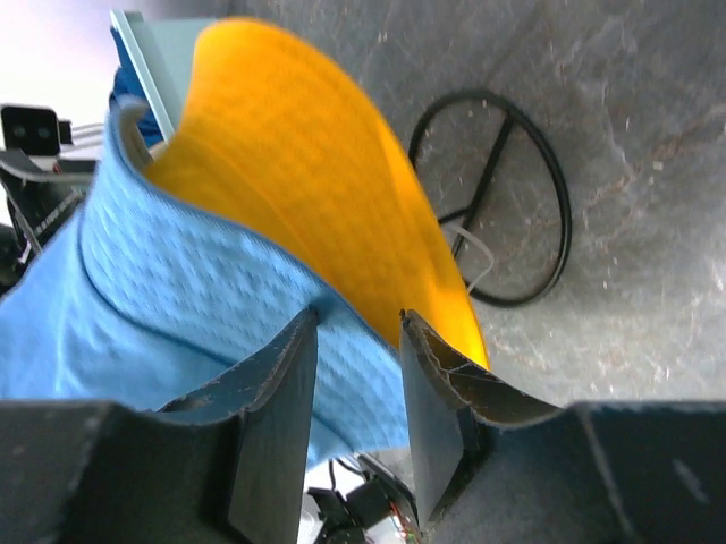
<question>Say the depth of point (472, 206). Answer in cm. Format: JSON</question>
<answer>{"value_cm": 29.4}</answer>
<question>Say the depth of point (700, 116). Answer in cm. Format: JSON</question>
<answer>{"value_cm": 16.4}</answer>
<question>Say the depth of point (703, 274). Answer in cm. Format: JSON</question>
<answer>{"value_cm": 18.3}</answer>
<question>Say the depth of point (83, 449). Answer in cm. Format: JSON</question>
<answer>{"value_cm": 3.2}</answer>
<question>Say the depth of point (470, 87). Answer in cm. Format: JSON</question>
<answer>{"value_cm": 25.9}</answer>
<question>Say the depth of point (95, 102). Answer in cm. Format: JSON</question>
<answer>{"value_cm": 72.7}</answer>
